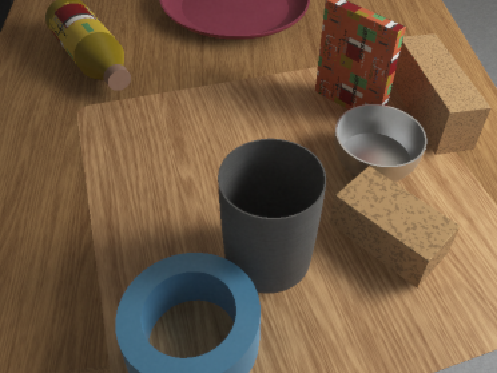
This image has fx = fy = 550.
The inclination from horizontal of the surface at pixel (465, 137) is 90 deg.
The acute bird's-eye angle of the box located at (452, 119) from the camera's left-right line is 79 deg.
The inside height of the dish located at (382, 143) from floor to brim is 3.7 cm.
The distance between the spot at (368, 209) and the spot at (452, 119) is 16.6 cm.
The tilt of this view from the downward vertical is 41 deg.
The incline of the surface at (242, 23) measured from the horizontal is 0 deg.
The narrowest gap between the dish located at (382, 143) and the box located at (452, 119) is 2.5 cm.
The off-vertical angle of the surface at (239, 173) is 1 deg.
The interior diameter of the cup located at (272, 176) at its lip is 8.8 cm.
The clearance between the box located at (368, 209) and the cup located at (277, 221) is 3.2 cm.
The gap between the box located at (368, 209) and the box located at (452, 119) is 11.2 cm.
